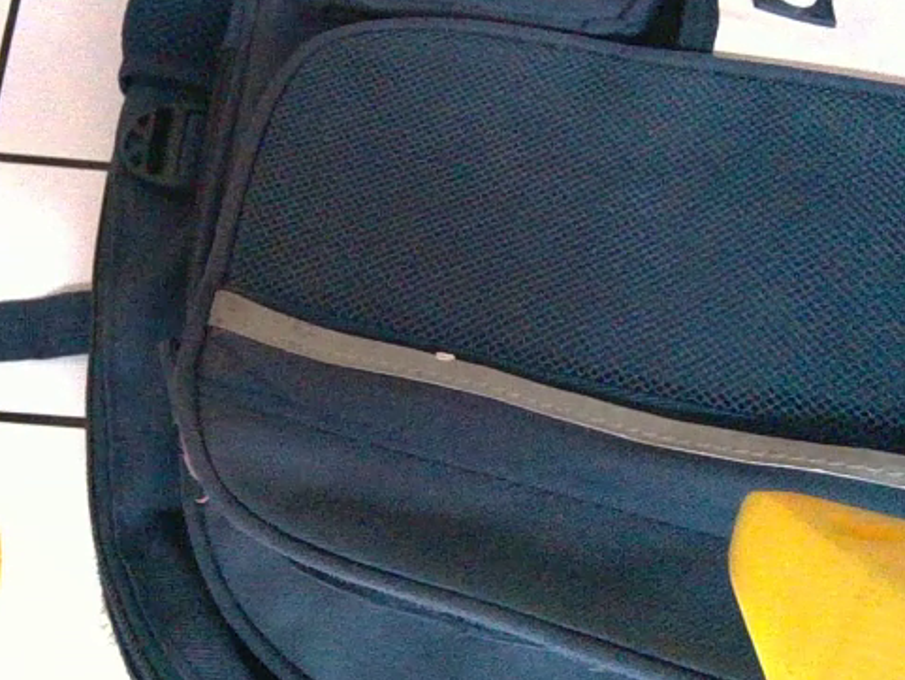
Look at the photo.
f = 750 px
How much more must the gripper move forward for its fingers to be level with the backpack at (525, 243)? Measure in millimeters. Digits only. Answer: 108
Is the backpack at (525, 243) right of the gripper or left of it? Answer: right
